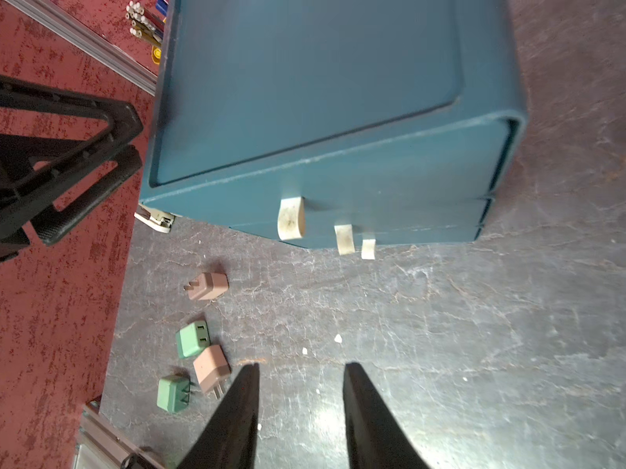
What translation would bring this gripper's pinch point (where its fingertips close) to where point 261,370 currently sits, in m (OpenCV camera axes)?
(-0.066, 0.123, 0.261)

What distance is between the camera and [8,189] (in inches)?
3.74

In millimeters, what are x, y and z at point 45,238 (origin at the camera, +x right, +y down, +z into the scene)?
(-169, 2, 155)

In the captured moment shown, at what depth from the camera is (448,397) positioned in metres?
0.258

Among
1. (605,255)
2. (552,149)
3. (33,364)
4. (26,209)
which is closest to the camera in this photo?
(26,209)

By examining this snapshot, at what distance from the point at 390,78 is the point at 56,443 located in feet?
2.681

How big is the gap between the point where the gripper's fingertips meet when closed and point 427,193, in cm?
9.8

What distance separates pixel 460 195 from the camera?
5.22 inches

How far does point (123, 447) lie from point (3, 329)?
29.1 centimetres

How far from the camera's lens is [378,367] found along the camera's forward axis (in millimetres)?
290

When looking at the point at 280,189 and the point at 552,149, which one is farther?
the point at 552,149

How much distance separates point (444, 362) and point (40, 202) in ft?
1.037

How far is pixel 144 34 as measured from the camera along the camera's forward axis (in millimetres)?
342

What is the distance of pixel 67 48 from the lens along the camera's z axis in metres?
0.514

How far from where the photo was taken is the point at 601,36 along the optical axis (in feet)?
0.818

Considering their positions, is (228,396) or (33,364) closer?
(228,396)

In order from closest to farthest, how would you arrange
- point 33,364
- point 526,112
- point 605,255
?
point 526,112 → point 605,255 → point 33,364

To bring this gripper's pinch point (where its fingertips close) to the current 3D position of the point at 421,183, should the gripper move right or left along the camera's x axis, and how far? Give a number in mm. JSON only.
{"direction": "right", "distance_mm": 53}

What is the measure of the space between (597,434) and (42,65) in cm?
91.2

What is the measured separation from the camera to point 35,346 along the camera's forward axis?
0.474 meters

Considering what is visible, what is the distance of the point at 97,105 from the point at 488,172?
7.09 inches

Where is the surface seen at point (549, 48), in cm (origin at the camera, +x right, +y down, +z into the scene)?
(22.8, -16.8, 26.6)

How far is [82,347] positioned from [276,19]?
712 mm

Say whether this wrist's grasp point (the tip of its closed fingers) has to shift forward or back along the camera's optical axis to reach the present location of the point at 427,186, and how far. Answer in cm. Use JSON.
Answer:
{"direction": "forward", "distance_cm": 2.7}

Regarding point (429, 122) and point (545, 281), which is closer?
point (429, 122)

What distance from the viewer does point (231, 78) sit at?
0.449 feet

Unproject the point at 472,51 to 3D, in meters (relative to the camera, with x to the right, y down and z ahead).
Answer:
(0.048, -0.051, 0.081)
